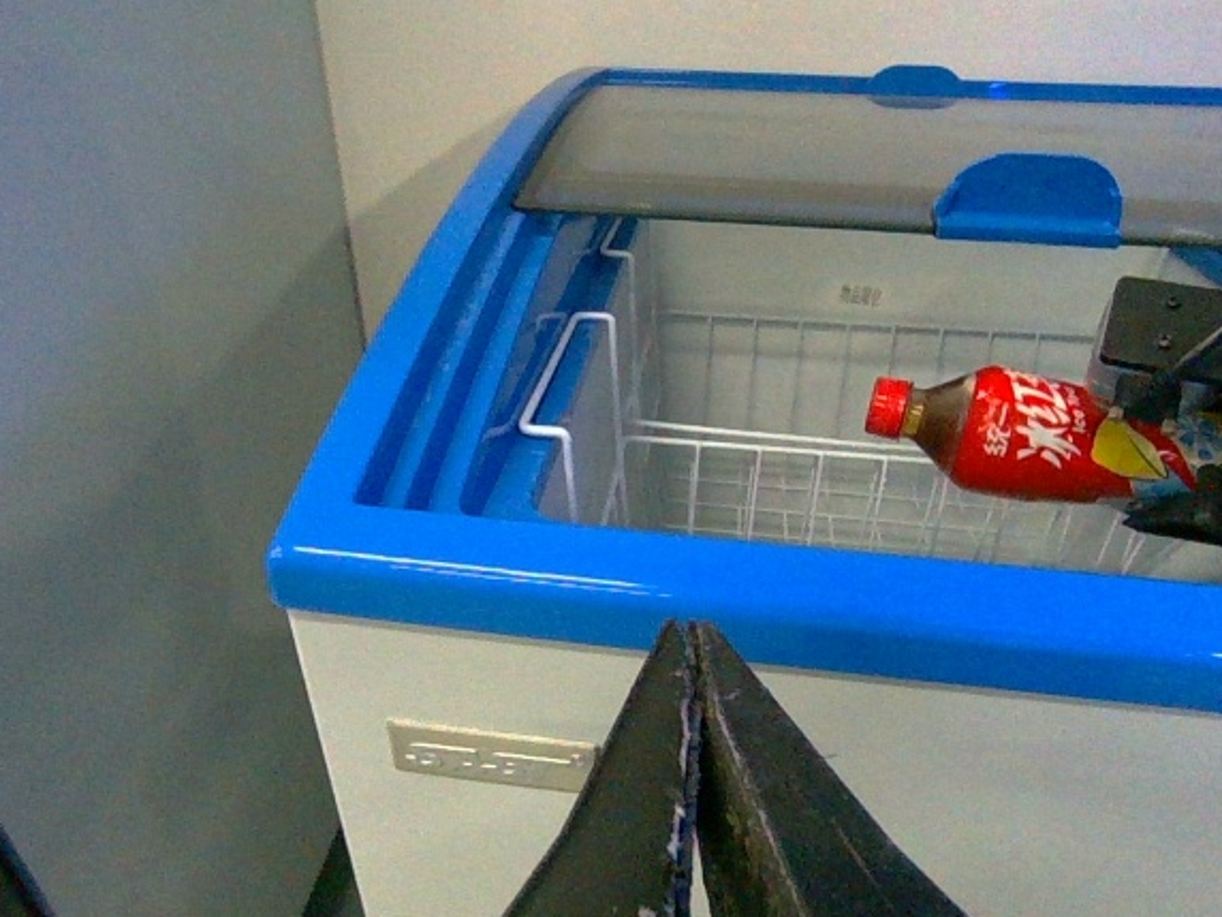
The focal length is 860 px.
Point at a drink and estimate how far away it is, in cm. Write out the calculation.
Location: (1009, 432)
Edge pixels: (1052, 498), (1076, 385)
Size in pixels = √((1076 - 1052)² + (498 - 385)²) = 116 px
Physical size ≈ 4.7 cm
Depth = focal length × physical size / size in pixels = 860 × 4.7 / 116 = 34.8 cm
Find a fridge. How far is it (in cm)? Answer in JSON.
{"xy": [1039, 715], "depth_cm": 23.6}
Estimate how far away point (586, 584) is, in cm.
23.5
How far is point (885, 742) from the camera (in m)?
0.250
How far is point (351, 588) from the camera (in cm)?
24.8
